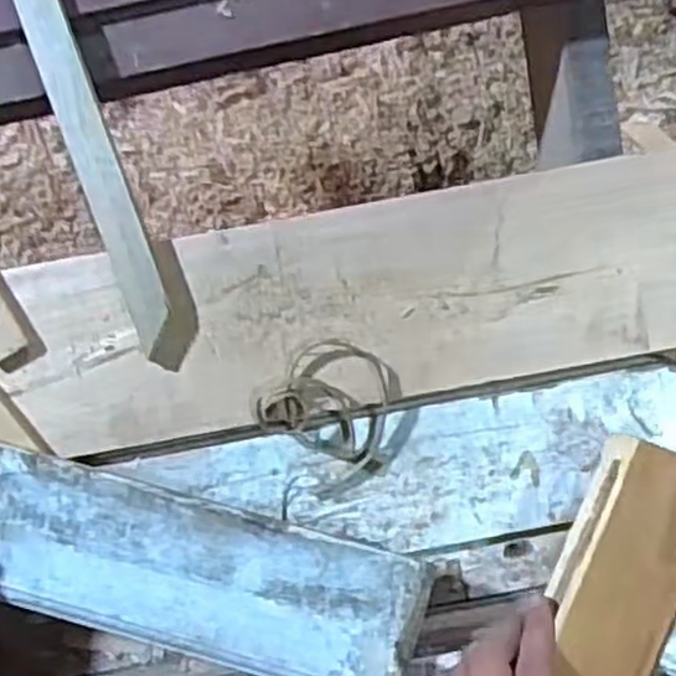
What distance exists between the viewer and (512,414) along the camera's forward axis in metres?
0.53

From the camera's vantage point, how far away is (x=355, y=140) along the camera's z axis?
3.302ft

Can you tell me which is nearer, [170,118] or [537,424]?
[537,424]

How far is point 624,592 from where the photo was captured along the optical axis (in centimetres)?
45.1

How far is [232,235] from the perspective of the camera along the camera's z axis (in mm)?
529

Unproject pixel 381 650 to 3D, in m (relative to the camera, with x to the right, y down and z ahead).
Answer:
(0.024, 0.175, 0.477)

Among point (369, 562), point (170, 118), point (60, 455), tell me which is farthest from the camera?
point (170, 118)

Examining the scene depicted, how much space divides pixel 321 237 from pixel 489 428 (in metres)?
0.15

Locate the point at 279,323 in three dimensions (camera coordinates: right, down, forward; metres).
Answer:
(-0.034, -0.008, 0.524)

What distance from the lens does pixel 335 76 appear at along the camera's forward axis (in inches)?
40.76

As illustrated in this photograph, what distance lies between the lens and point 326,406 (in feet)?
1.72

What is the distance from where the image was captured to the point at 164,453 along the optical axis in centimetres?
55.0

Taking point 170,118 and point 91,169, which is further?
point 170,118

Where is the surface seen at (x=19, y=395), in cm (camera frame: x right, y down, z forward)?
(-18.9, 3.5, 53.3)

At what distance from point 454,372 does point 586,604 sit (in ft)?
0.51

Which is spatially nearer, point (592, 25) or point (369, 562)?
point (369, 562)

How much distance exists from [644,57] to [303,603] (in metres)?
0.86

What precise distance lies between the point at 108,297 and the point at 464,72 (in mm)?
657

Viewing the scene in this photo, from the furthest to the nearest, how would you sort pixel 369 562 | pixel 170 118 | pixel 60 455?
pixel 170 118, pixel 60 455, pixel 369 562

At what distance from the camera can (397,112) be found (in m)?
1.02

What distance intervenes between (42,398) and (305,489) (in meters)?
0.17

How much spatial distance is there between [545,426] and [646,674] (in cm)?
15.3

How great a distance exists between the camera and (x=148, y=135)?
100.4 centimetres
